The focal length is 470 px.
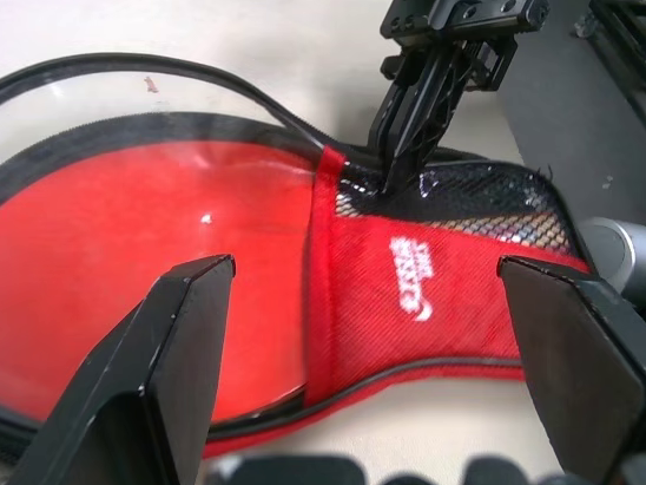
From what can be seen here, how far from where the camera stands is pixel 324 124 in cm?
27.4

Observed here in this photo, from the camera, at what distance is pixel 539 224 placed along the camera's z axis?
21.2cm

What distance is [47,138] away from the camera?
8.70 inches

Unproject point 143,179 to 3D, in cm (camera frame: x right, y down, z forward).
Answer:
(-8.6, -3.0, 22.4)

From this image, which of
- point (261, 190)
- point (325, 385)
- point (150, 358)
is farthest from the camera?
point (261, 190)

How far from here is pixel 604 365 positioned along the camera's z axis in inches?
2.61

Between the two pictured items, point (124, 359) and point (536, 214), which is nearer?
point (124, 359)

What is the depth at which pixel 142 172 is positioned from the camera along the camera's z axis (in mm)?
225

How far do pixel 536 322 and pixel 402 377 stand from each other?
0.086m

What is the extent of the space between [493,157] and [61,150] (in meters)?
0.229

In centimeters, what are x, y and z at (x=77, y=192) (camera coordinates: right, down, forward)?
(-11.2, -2.3, 21.3)

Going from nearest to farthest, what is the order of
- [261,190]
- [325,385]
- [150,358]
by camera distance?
[150,358] → [325,385] → [261,190]

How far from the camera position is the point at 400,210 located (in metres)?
0.211

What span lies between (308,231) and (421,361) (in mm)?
74

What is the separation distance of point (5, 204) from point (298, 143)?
13.3 cm

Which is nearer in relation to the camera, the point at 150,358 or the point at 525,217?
the point at 150,358

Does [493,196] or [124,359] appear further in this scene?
[493,196]

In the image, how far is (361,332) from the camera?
0.566ft

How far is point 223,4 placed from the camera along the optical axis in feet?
1.188

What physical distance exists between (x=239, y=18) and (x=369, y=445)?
312 millimetres

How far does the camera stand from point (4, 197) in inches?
7.98

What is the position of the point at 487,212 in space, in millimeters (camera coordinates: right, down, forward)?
(76, -14, 214)
